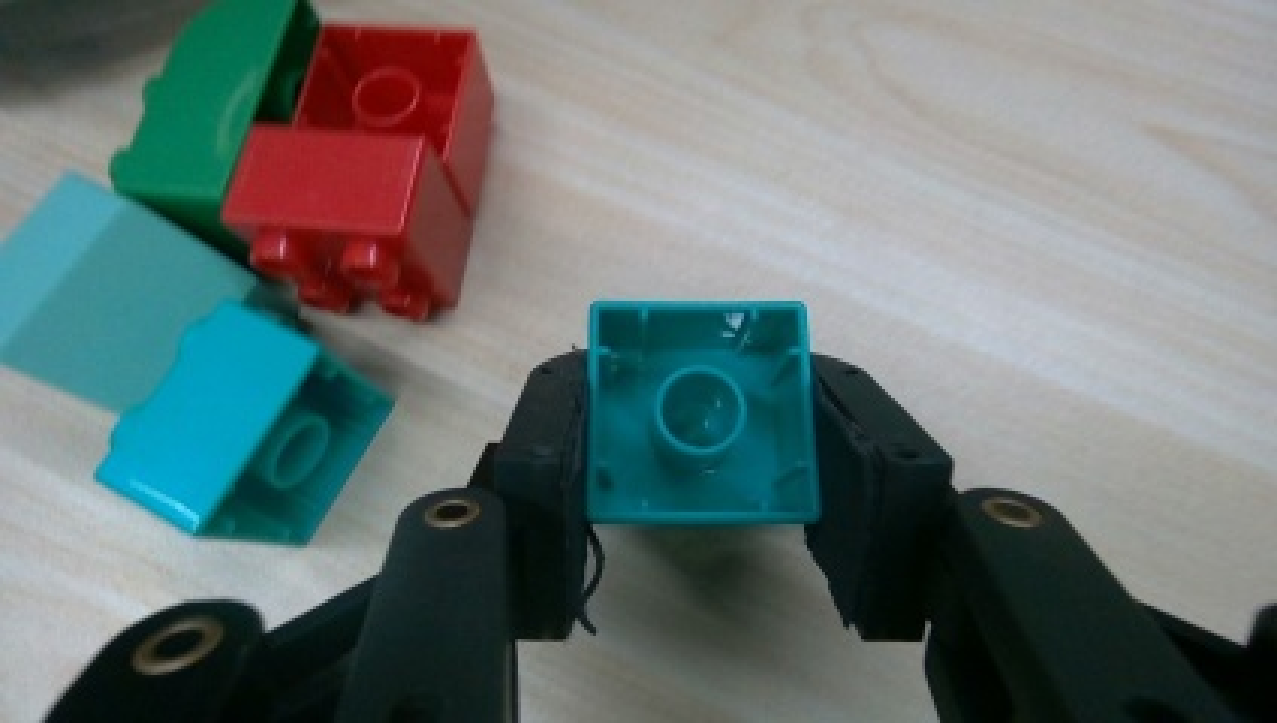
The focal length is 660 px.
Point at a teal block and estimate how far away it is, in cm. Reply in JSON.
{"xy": [236, 450], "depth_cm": 9.3}
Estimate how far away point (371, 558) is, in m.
0.118
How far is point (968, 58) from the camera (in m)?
0.154
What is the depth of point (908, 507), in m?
0.071
